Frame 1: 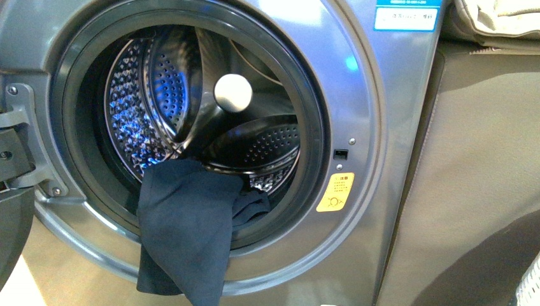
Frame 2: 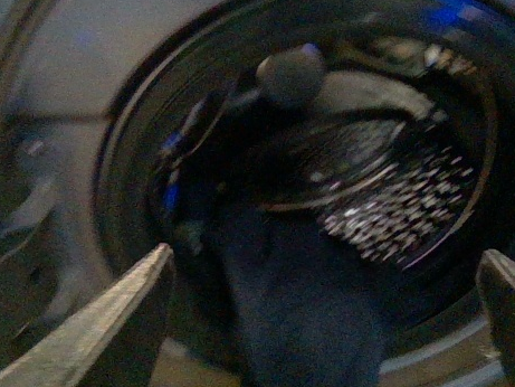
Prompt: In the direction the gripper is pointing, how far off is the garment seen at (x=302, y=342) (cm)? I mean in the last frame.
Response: The axial distance from the jaws to the garment seen at (x=302, y=342) is 22.1 centimetres.

